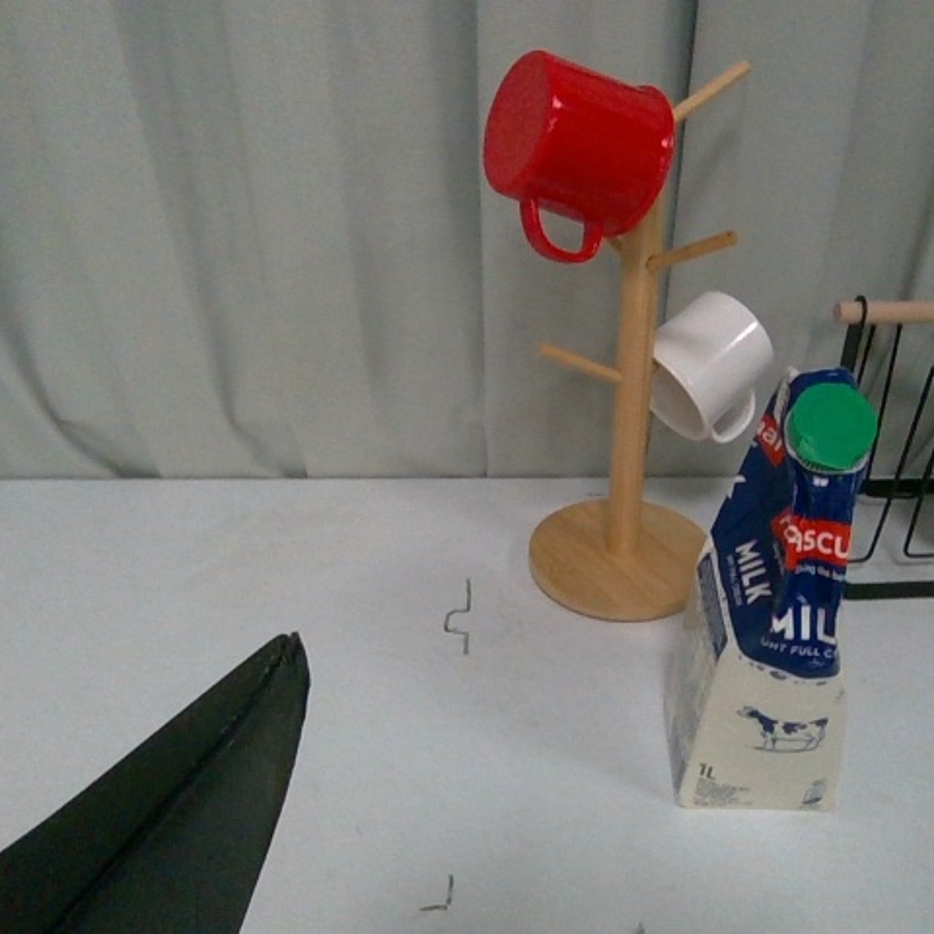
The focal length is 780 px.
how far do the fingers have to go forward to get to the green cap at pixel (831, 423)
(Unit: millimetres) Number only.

167

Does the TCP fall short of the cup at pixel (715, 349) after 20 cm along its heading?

yes

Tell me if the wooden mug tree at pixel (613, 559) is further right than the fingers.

yes

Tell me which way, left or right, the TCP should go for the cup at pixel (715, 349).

right

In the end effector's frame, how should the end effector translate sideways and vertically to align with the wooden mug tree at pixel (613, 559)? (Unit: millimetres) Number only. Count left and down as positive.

(-41, 233)

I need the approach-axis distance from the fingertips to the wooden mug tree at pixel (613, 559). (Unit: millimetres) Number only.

340

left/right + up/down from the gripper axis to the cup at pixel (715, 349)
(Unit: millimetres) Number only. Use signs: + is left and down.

(-94, 91)

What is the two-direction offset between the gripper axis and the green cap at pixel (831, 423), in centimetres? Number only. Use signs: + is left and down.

(-9, 5)

